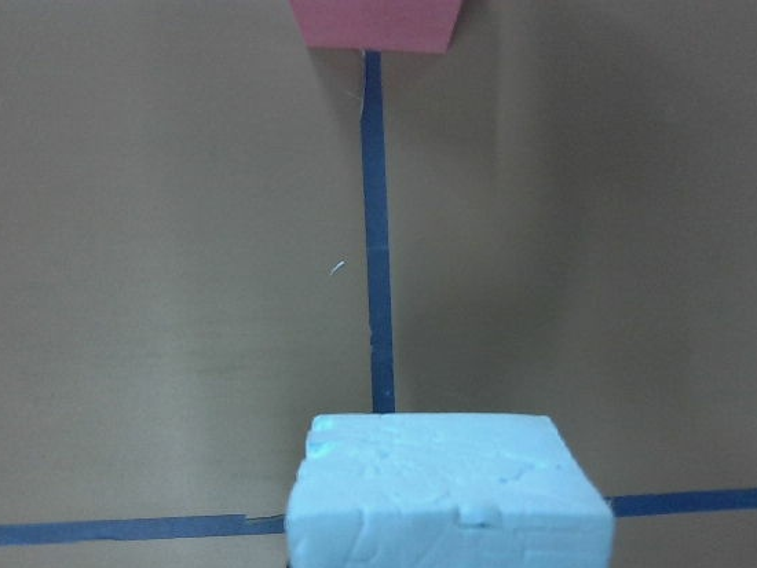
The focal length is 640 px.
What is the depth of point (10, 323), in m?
0.278
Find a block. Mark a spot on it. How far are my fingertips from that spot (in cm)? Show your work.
Where the fingertips would meet: pixel (434, 561), depth ~ 16.0 cm
Block: pixel (450, 537), depth ~ 11.9 cm
Forward = object depth - fingertip depth = 11.9 - 16.0 = -4.1 cm
Right of the fingertips ~ 0.0 cm
Down from the fingertips ~ -1.9 cm
Distance = sqrt(forward**2 + right**2 + down**2) = sqrt((-4.1)**2 + 0.0**2 + (-1.9)**2) = 4.5 cm
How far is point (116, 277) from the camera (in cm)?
27.6
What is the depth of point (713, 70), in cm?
26.8
